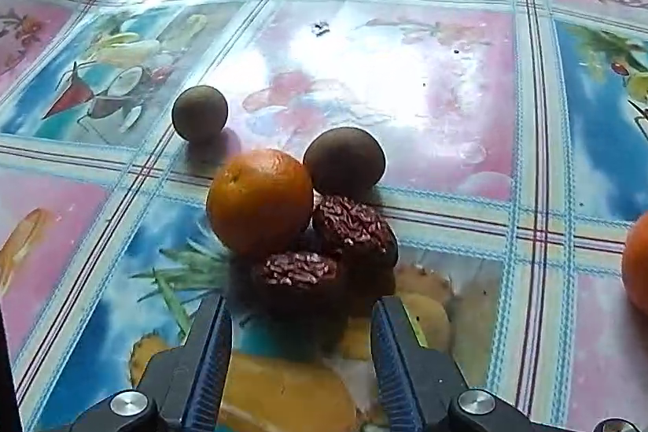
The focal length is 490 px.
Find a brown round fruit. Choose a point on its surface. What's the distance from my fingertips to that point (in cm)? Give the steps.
Where the fingertips would meet: pixel (297, 323), depth ≈ 12.9 cm
Brown round fruit: pixel (200, 111), depth ≈ 18.4 cm
Forward = object depth - fingertip depth = 18.4 - 12.9 = 5.5 cm
Right of the fingertips ≈ -3.7 cm
Down from the fingertips ≈ -6.7 cm
Straight-line distance = √(forward² + right² + down²) = √(5.5² + (-3.7)² + (-6.7)²) = 9.4 cm
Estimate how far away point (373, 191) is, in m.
0.17
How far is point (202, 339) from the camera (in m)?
0.10
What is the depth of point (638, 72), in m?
0.18
